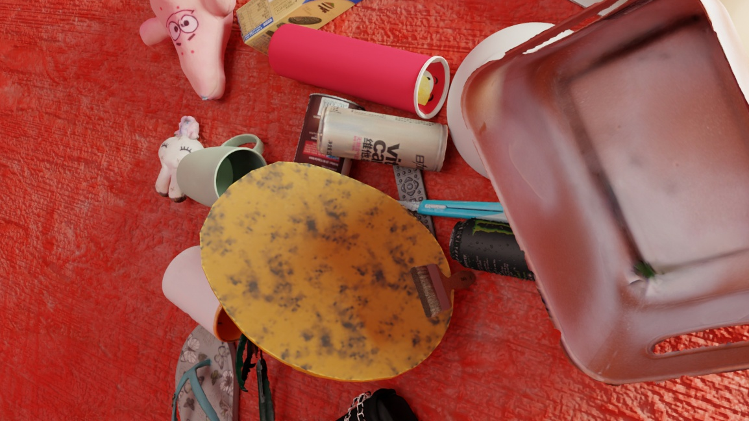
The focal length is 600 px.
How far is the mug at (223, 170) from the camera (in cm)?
76.6
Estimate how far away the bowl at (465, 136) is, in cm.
60.9
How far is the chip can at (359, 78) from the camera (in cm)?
70.4
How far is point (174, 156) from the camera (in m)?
0.809
